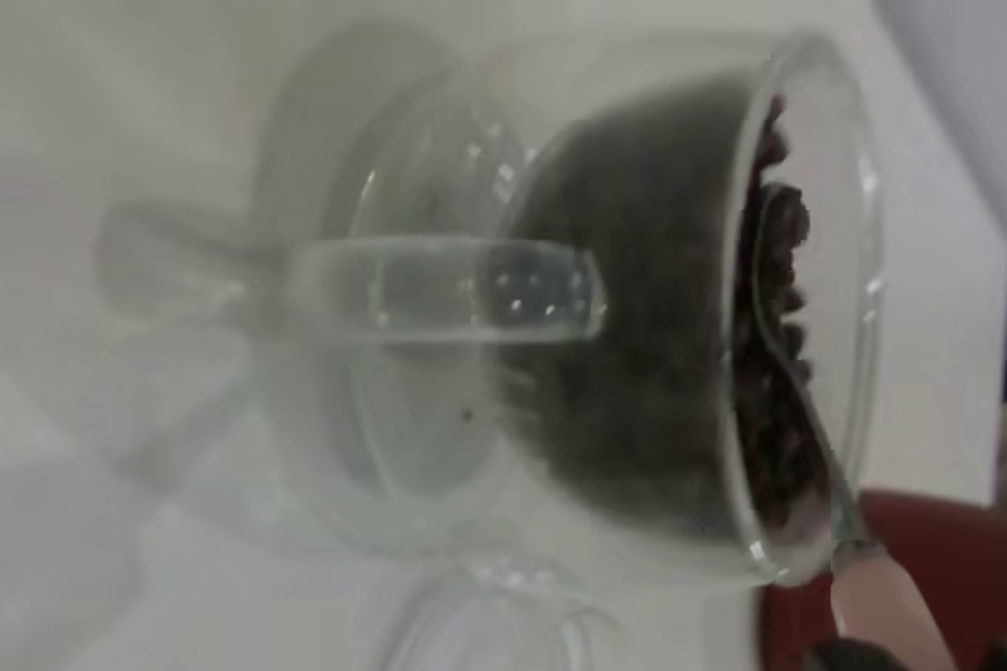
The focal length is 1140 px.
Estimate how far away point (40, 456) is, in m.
0.162
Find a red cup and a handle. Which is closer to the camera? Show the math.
Red cup: pixel (981, 563), depth ≈ 38.3 cm
Handle: pixel (173, 263), depth ≈ 18.1 cm
Compare the depths: 18.1 < 38.3
Closer to the camera: handle
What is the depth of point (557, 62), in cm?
27.8
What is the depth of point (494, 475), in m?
0.265
